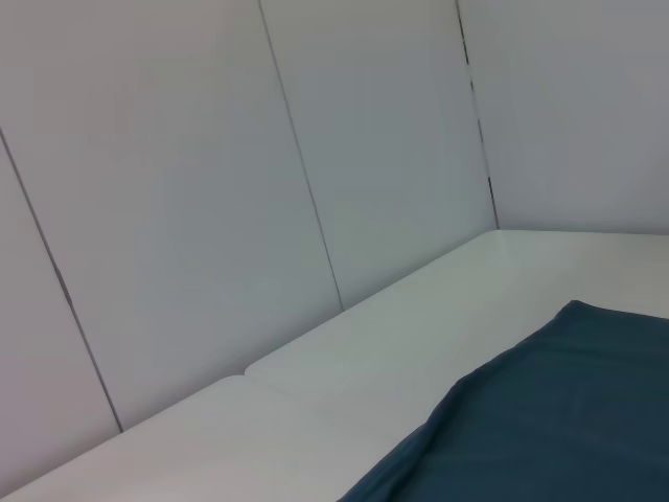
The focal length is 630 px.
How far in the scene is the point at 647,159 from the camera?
0.95m

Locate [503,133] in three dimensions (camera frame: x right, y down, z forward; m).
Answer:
(0.293, -0.215, 1.145)

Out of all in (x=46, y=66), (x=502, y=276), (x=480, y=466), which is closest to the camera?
(x=480, y=466)

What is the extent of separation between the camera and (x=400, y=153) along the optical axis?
42.79 inches

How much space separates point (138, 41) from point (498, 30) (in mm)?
591

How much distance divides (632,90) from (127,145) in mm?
715

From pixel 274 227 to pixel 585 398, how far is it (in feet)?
1.68

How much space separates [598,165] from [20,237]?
0.84 m

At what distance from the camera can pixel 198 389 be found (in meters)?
0.92

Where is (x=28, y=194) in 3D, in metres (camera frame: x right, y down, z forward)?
(-0.376, -0.071, 0.772)

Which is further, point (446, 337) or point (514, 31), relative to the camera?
point (514, 31)

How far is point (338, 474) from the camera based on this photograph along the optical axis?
62.6 cm

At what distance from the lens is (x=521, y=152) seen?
3.698 feet

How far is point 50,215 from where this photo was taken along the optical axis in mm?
788

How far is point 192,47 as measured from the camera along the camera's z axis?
0.86m

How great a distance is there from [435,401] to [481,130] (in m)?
0.64

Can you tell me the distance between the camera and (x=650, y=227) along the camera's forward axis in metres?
0.99

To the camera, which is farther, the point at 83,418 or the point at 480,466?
the point at 83,418

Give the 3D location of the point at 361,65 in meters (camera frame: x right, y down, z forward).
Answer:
(0.033, -0.301, 1.021)

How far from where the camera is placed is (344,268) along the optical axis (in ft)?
3.44

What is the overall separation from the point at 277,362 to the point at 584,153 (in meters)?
0.59

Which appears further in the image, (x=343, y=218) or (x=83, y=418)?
(x=343, y=218)

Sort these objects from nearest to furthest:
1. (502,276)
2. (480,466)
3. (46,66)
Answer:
(480,466), (46,66), (502,276)
